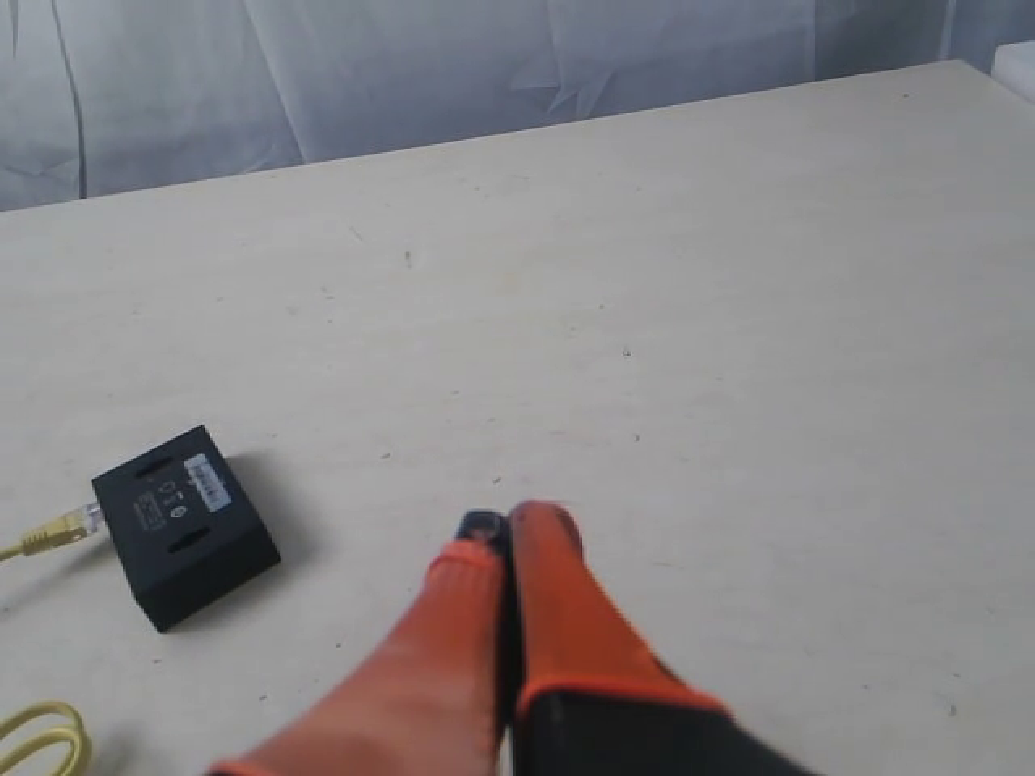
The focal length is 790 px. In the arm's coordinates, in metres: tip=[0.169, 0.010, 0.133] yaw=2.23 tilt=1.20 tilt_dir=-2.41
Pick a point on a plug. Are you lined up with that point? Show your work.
Plug: at (63, 527)
Where the gripper would land, going straight down: below the image
Offset right in the image: about -0.220 m
Offset up in the image: about 0.139 m
Image right, in the arm's axes = (cos(yaw), sin(yaw)) = (cos(2.23), sin(2.23)) = (-0.612, 0.790)
Image up, in the arm's axes = (-sin(yaw), cos(yaw)) = (-0.790, -0.612)
Move = offset right * image right + offset up * image up = -0.220 * (-0.612, 0.790) + 0.139 * (-0.790, -0.612) = (0.025, -0.259) m
Target = tip + move = (0.169, 0.010) + (0.025, -0.259) = (0.194, -0.249) m
Length of the move = sqrt(0.025^2 + (-0.259)^2) = 0.260 m
Lined up (within 0.02 m)? 0.260 >= 0.02, so no
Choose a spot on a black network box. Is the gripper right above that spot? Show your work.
Black network box: at (183, 524)
Where the gripper would land, going straight down: below the image
Offset right in the image: about -0.156 m
Offset up in the image: about 0.125 m
Image right, in the arm's axes = (cos(yaw), sin(yaw)) = (cos(2.23), sin(2.23)) = (-0.612, 0.790)
Image up, in the arm's axes = (-sin(yaw), cos(yaw)) = (-0.790, -0.612)
Move = offset right * image right + offset up * image up = -0.156 * (-0.612, 0.790) + 0.125 * (-0.790, -0.612) = (-0.003, -0.200) m
Target = tip + move = (0.169, 0.010) + (-0.003, -0.200) = (0.166, -0.190) m
Length of the move = sqrt((-0.003)^2 + (-0.200)^2) = 0.200 m
Lined up (within 0.02 m)? 0.200 >= 0.02, so no
